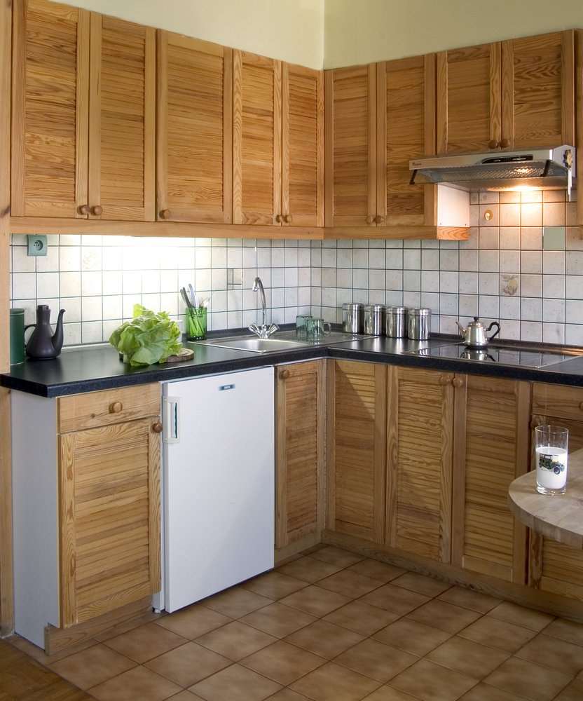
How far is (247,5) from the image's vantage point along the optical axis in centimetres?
371

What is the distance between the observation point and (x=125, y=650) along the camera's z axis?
2.91 metres

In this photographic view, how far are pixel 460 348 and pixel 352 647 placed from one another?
1422mm

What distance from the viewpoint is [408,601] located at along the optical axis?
10.8ft

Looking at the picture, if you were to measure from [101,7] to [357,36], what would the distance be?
4.35 ft

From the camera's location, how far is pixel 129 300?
12.1 ft

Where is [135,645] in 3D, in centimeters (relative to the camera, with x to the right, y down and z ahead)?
(-54, 103, 294)

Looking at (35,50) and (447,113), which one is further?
(447,113)

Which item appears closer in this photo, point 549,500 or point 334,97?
point 549,500

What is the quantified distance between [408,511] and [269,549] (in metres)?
0.61

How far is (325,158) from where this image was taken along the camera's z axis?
4105mm

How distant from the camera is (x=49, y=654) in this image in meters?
2.87

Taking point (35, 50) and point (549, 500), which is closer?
point (549, 500)

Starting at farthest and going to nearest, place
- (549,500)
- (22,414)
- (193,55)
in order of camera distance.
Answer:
(193,55), (22,414), (549,500)

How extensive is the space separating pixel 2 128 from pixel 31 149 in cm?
12

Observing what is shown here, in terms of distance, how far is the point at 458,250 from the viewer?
3953 millimetres

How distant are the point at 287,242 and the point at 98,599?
2.15 meters

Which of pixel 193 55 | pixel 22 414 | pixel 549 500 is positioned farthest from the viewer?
pixel 193 55

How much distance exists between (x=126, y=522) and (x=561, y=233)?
214 cm

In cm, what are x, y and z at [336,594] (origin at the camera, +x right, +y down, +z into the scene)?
(18, 97, 336)

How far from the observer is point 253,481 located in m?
3.46

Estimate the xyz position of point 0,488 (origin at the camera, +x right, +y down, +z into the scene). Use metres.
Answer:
(-1.03, 0.49, 2.99)

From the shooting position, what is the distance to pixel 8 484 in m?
3.01
